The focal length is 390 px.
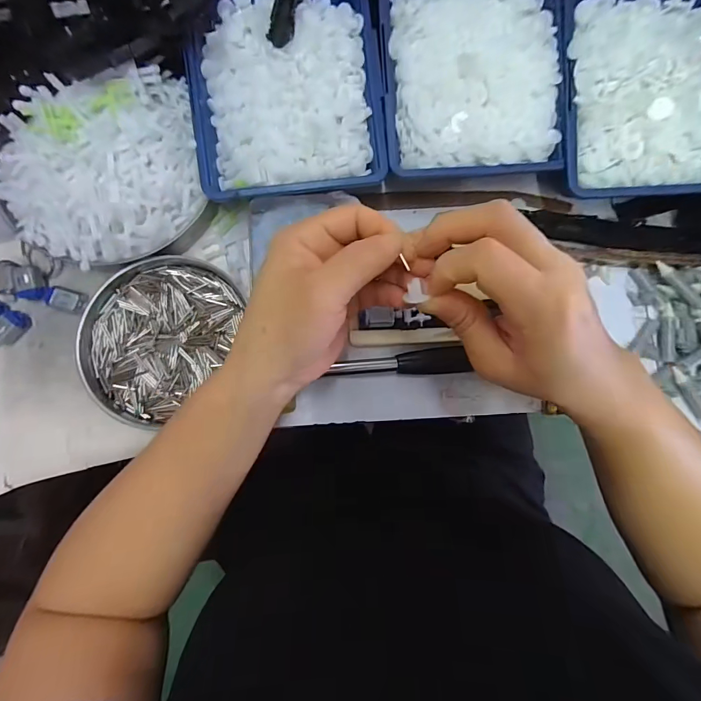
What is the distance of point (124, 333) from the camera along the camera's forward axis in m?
0.308

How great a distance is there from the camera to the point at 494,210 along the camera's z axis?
0.174 m

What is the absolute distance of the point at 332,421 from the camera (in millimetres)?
325

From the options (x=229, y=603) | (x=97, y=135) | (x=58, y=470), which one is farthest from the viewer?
(x=229, y=603)

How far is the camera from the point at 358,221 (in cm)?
19.8

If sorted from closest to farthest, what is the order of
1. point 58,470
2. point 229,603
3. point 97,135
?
point 97,135 < point 58,470 < point 229,603

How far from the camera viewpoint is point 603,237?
1.190 feet

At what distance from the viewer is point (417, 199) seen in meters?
0.348

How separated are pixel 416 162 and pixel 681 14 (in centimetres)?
22.4

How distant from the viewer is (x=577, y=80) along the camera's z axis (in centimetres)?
28.4

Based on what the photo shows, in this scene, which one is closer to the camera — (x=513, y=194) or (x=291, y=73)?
(x=291, y=73)

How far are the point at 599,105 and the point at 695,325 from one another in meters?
0.201

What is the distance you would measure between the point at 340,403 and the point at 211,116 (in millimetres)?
251

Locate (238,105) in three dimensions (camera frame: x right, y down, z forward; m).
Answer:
(-0.087, -0.190, 0.283)

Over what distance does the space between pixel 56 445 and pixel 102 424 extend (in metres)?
0.034

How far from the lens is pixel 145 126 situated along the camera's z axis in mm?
276

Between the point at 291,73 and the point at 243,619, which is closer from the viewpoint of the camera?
the point at 291,73

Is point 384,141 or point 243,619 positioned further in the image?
point 243,619

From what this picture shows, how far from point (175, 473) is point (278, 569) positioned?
0.205 m

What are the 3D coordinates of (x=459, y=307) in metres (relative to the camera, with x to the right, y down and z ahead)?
(0.056, -0.023, 0.202)

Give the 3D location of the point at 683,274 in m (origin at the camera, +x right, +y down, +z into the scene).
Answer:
(0.272, -0.064, 0.326)

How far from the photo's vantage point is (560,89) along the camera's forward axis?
29.4 cm

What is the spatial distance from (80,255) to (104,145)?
0.277 ft
